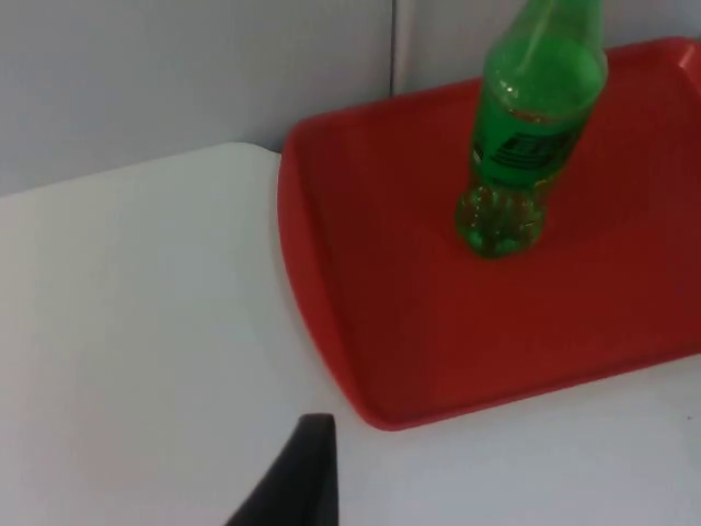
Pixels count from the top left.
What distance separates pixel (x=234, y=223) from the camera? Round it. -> about 0.51 m
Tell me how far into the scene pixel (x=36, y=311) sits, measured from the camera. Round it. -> about 0.48 m
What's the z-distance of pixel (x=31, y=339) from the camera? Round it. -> about 0.47 m
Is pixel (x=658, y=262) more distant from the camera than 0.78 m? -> nope
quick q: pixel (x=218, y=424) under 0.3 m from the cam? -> nope
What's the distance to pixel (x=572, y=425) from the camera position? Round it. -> about 0.44 m
